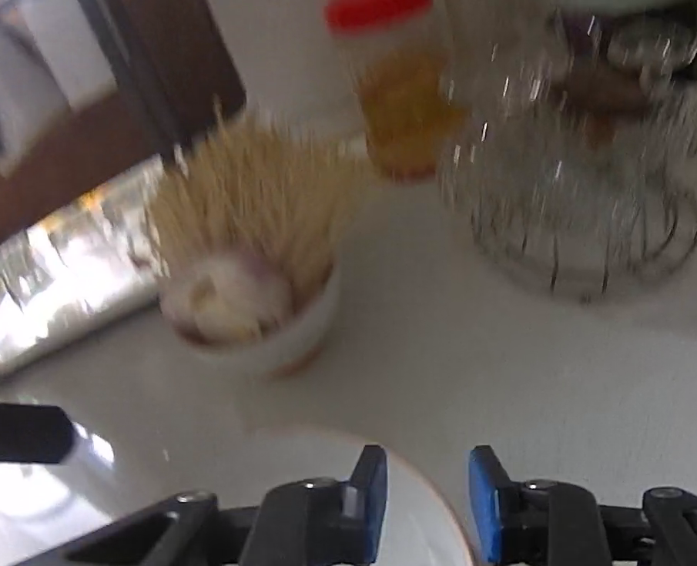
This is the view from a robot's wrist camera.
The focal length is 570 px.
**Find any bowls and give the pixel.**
(415, 563)

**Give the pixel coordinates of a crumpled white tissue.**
Not visible.

